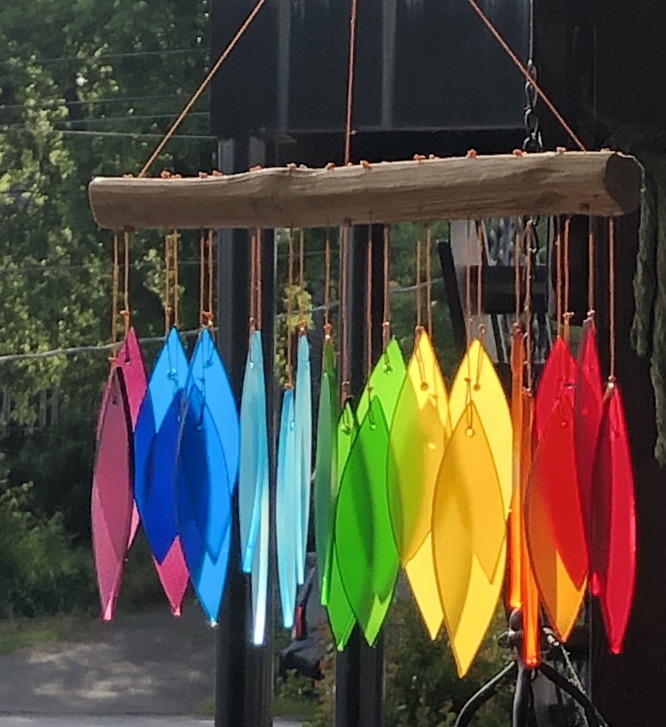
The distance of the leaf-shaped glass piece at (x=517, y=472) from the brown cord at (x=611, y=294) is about 11.8 cm.
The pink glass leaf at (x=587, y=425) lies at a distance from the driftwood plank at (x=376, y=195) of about 14.6 cm.
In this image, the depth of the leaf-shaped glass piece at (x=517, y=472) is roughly 76.9 cm.
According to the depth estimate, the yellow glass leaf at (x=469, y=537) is 76.5 cm from the camera.
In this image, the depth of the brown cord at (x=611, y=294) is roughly 83.6 cm.
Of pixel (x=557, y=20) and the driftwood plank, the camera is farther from pixel (x=557, y=20).
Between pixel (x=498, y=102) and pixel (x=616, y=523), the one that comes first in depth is pixel (x=616, y=523).
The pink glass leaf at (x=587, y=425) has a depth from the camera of 75.8 cm.
